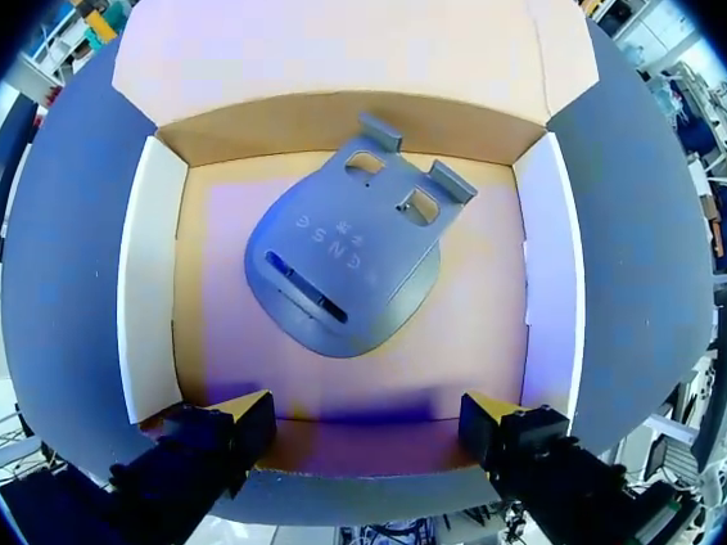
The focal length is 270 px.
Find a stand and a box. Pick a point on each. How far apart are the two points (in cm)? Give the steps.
Stand: at (347, 248), depth ≈ 9.4 cm
Box: at (148, 280), depth ≈ 10.0 cm
Gap in the image plane ≈ 10.0 cm
Depth gap = 10.0 − 9.4 = 0.6 cm
Total distance = √(gap in the image plane² + depth gap²) = √(10.0² + 0.6²) = 10.0 cm
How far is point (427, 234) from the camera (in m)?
0.097
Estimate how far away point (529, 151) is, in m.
0.103
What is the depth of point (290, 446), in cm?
9.6
